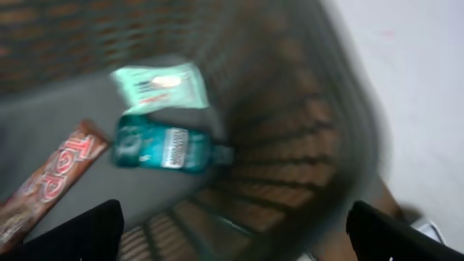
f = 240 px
If the gripper must move toward the red bar at pixel x=51, y=177, should it shift left or right in this view? Answer: left
If this photo were printed mirror-reversed across a two-page spread, which page would the mint-green packet at pixel x=162, y=85 be on, right or left? Answer: right
Would the NumPy slice img[:, img.shape[1] // 2:] include the mint-green packet at pixel x=162, y=85? Answer: no
Dragging a cursor across the photo from the right edge to the left edge, which would it pass first, the red bar at pixel x=51, y=177 or the teal pack at pixel x=162, y=145? Answer: the teal pack
